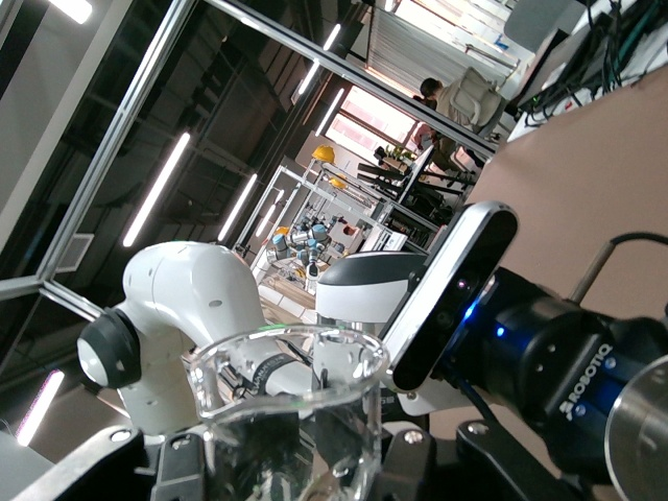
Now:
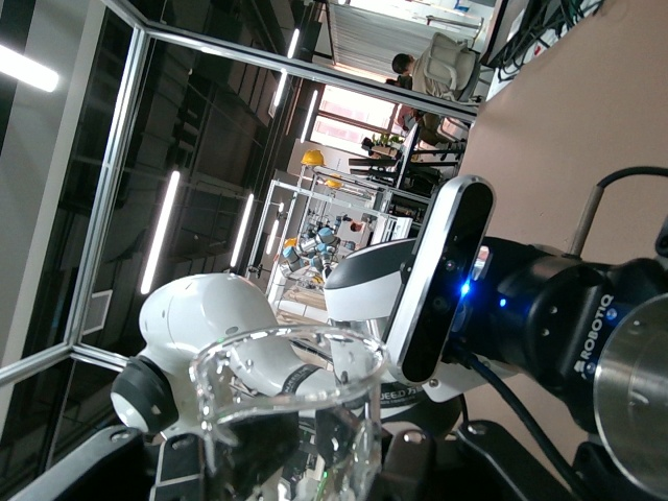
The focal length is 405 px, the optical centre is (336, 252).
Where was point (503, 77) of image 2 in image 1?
[530, 123]
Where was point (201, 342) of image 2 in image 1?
[182, 309]
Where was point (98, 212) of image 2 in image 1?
[102, 155]
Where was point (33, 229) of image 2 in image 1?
[30, 155]
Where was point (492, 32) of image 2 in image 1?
[529, 77]
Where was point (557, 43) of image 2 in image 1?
[590, 104]
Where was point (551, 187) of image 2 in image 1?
[553, 240]
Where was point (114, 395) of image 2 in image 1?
[81, 342]
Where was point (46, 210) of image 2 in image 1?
[47, 140]
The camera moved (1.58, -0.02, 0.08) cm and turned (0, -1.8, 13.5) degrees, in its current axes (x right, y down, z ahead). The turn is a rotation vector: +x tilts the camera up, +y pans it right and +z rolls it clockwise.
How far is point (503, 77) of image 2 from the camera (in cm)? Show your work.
In image 1: (530, 123)
Lens distortion: small
Without the rotation = (530, 123) rotated by (0, 1.8, -13.5) degrees = (510, 77)
Disparity in x = 510 - 503 = 7 px, too small to triangulate
Depth by eye ≈ 108.2 cm
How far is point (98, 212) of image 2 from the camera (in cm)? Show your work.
In image 1: (102, 155)
Lens distortion: small
Without the rotation = (102, 155) rotated by (0, 1.8, -13.5) degrees = (103, 212)
Disparity in x = 103 - 98 = 5 px, too small to triangulate
Depth by eye ≈ 135.3 cm
